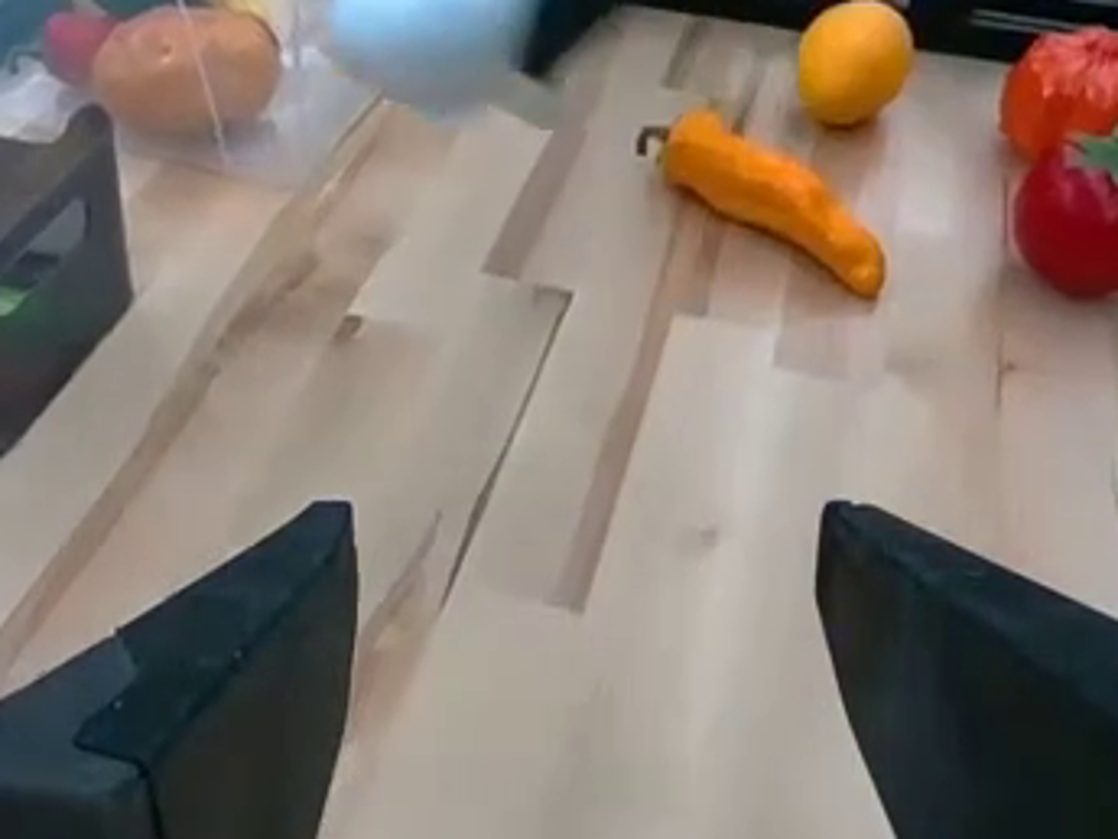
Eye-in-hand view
Edge to edge, the yellow-orange round fruit at 859,40 spans 6 centimeters.
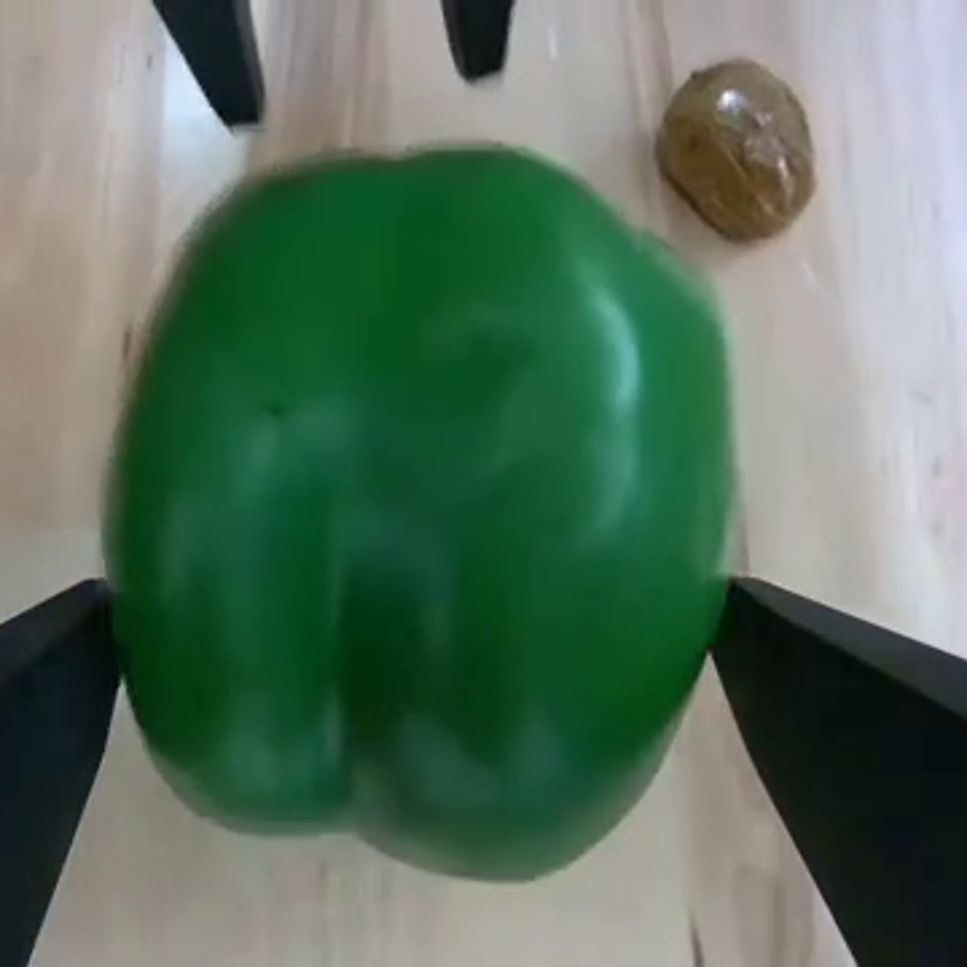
Edge to edge, the green pepper spans 6 centimeters.
